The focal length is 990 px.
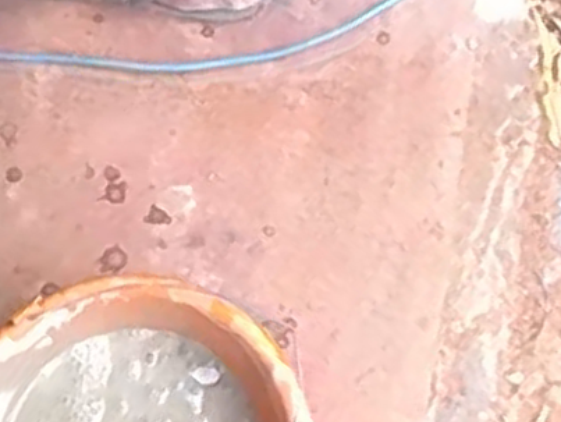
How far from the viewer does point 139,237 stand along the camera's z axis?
2.969 ft

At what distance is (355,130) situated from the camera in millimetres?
952

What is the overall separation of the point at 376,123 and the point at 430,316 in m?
0.191

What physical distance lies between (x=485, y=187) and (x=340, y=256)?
153mm

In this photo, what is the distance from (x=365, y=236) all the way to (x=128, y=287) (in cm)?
28.3

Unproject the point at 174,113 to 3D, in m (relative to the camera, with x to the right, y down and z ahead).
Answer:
(-0.101, -0.092, 0.947)

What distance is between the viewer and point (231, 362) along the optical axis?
2.410 ft

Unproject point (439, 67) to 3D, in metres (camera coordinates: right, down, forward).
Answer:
(0.150, -0.136, 0.980)

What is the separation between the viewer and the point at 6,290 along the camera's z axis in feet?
2.907

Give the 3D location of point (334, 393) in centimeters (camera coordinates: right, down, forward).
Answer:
(4.8, 16.2, 87.8)

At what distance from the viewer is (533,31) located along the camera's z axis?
1.019m

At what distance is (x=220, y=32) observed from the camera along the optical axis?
97.6cm

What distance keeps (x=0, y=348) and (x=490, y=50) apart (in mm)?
561

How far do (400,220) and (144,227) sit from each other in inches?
9.27

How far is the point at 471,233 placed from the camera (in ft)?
3.047

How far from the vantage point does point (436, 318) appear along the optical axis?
0.903 meters

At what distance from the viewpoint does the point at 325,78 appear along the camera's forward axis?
968 mm

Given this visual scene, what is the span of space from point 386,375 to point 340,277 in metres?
0.096
